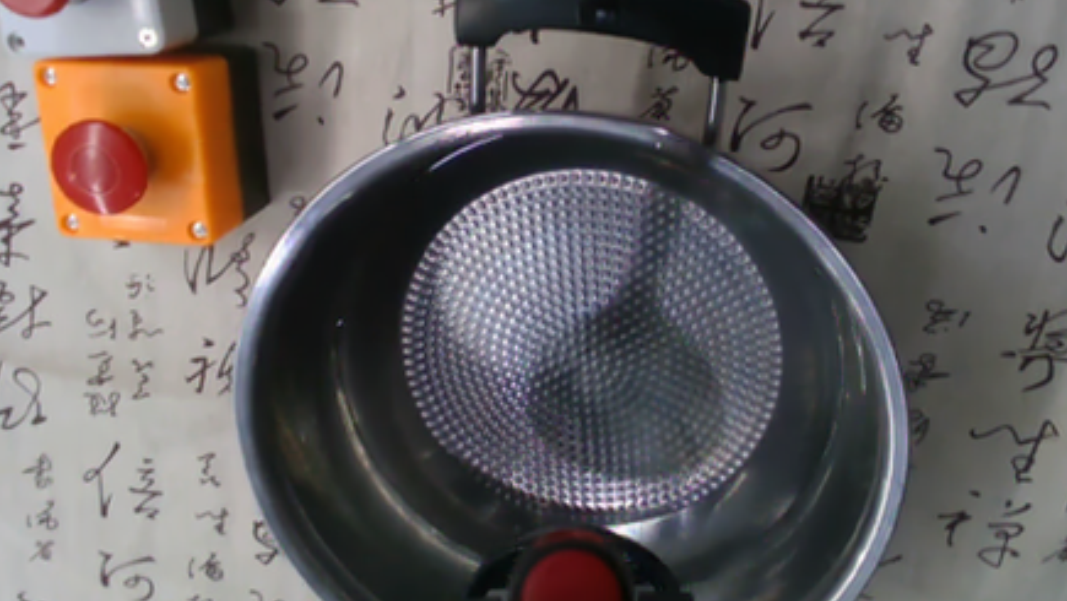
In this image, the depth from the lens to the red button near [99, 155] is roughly 45.4 cm.
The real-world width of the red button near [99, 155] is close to 4.0 cm.
